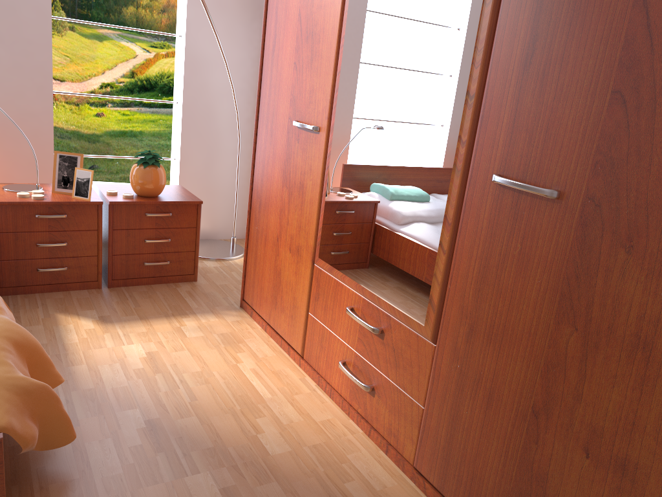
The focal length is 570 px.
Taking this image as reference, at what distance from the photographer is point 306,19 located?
6.75ft

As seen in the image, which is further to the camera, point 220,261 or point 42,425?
point 220,261

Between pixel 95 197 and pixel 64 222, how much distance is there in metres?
0.18

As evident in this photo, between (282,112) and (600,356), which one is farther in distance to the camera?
(282,112)

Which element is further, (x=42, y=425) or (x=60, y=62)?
(x=60, y=62)

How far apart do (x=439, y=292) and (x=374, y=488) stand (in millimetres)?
585

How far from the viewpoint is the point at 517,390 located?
1.31 metres

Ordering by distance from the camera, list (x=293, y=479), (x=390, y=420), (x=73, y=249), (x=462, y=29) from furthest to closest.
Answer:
(x=73, y=249)
(x=390, y=420)
(x=293, y=479)
(x=462, y=29)

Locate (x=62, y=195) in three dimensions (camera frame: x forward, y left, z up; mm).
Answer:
(2615, 1225, 243)

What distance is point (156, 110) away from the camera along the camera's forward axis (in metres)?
5.05

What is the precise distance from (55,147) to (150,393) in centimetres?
370

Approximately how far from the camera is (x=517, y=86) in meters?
1.27

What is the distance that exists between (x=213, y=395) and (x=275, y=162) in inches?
37.2

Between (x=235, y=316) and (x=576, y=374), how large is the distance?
5.60ft

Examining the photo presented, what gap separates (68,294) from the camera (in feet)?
8.57

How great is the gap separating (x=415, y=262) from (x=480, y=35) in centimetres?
60

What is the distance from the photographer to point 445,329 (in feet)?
4.94

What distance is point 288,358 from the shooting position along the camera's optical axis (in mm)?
2276

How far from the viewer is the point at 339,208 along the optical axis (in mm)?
1917

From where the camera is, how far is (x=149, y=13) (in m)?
4.80

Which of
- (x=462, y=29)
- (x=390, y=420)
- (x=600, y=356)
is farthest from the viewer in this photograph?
(x=390, y=420)

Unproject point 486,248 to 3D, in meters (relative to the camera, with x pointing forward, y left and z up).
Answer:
(1.37, -0.37, 0.00)

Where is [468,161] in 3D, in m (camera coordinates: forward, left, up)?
(1.42, -0.34, 0.21)
